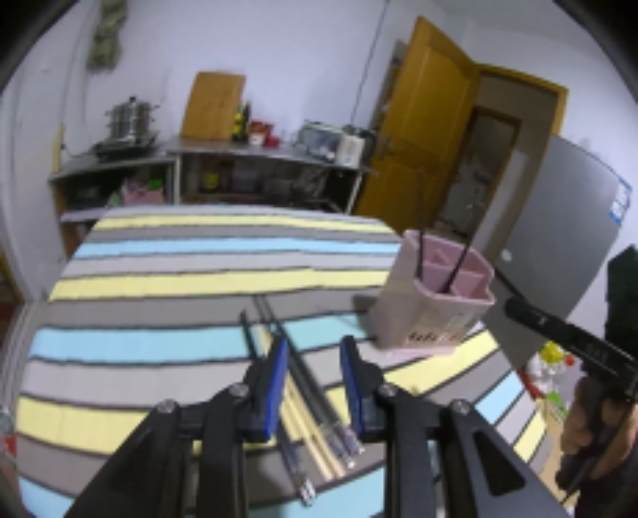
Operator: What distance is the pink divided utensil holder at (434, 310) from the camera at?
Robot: ~264mm.
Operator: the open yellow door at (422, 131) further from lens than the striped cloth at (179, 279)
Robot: Yep.
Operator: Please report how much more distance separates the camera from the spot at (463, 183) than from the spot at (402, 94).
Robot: ~1940mm.
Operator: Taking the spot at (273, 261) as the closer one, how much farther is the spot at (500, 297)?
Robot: ~538mm.
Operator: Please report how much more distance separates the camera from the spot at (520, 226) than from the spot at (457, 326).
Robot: ~517mm.
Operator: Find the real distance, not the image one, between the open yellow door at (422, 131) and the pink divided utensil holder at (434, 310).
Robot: ~1633mm.
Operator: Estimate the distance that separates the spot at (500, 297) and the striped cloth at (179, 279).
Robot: ~1261mm.
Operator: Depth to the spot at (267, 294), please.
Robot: ~340mm.
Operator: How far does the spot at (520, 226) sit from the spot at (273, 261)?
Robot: ~1108mm.
